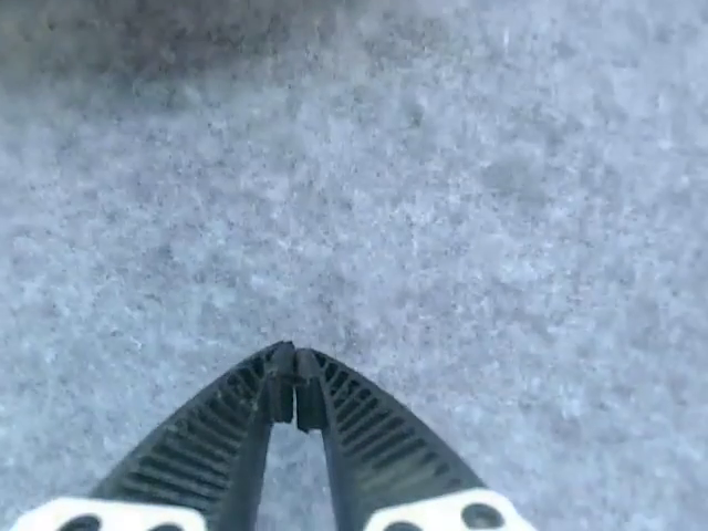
Which is farther out, the spot at pixel (241, 292) or the spot at pixel (372, 488)?
=> The spot at pixel (241, 292) is the farther one.
is the spot at pixel (277, 243) further away than 10 cm from cam
Reply YES or NO.
=> YES
delta depth the spot at pixel (143, 39) vs the spot at pixel (337, 418) (cm)?
=> 6.7 cm more distance.
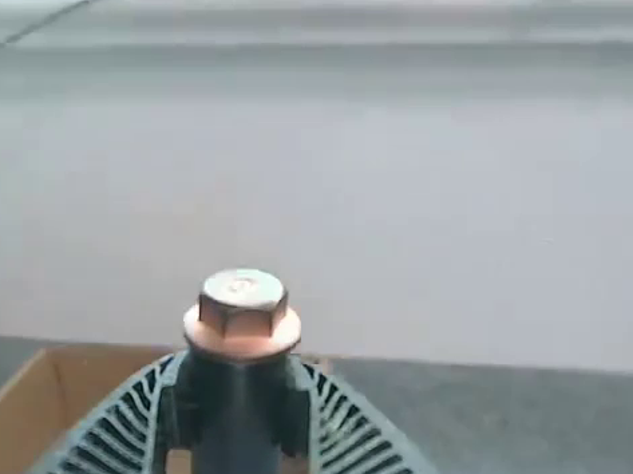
is the spot at pixel (568, 85) further away than 19 cm from cam
Reply YES or NO.
=> YES
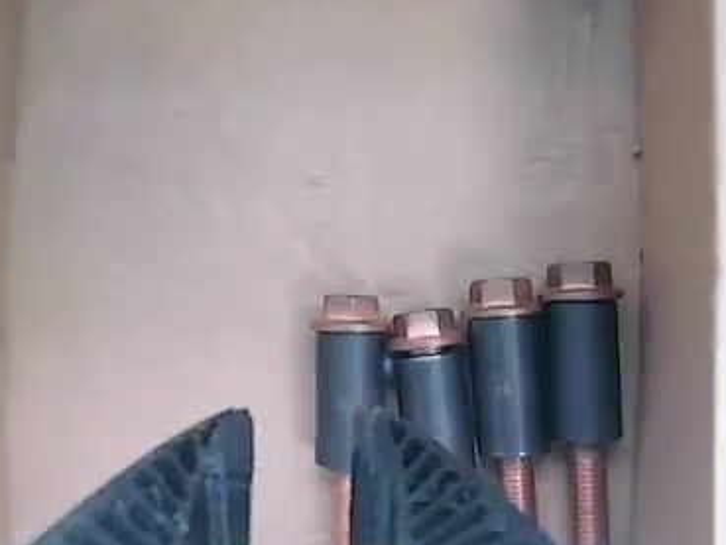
is the spot at pixel (4, 380) further away than 10 cm from cam
Reply YES or NO.
=> YES
